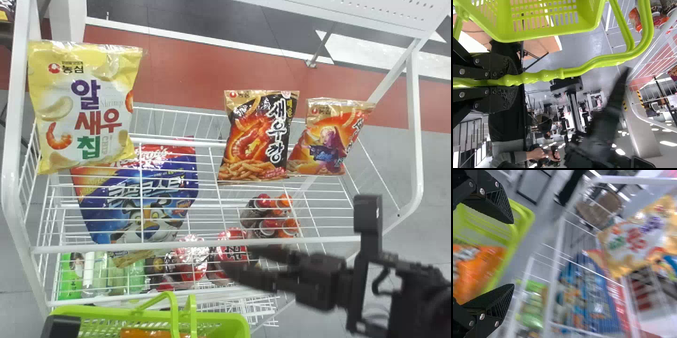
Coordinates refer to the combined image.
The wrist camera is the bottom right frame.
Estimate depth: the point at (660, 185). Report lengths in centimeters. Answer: About 37.0 centimeters from the camera.
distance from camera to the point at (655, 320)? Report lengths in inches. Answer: It's roughly 57.0 inches from the lens.
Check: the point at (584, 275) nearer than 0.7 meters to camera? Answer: Yep.
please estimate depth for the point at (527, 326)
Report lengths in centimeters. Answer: Roughly 69.5 centimeters from the viewpoint.
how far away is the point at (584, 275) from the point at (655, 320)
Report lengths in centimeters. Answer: 147.2 centimeters or so.
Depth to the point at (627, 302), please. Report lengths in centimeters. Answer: The camera is 40.1 centimeters from the point at (627, 302).
